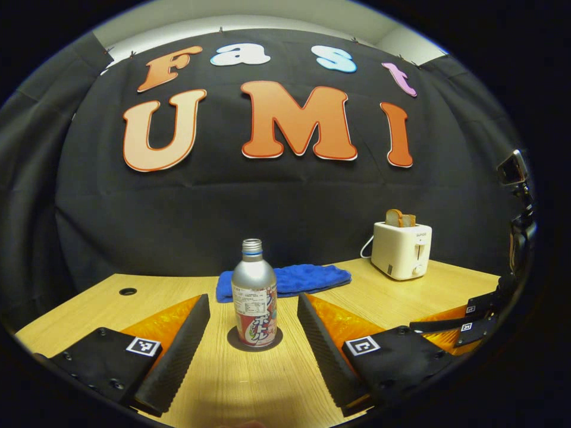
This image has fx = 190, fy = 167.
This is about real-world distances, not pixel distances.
**Point (274, 168) to point (365, 185), how far? No need to be exact.**
305 mm

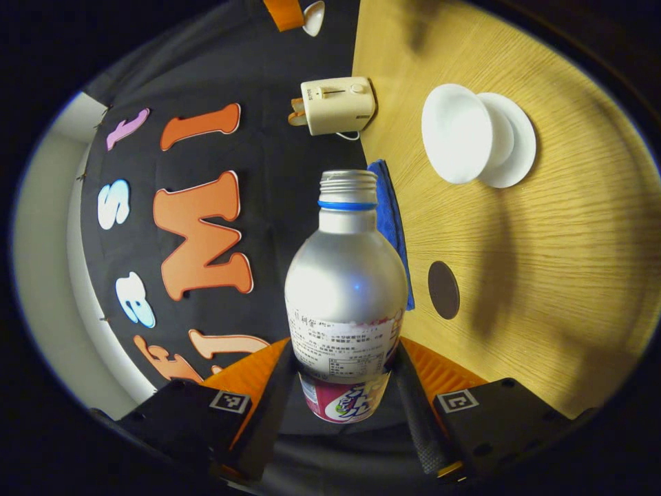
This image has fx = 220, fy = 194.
**Point (426, 333) to point (450, 150), how far? No need to be exact.**
383 mm

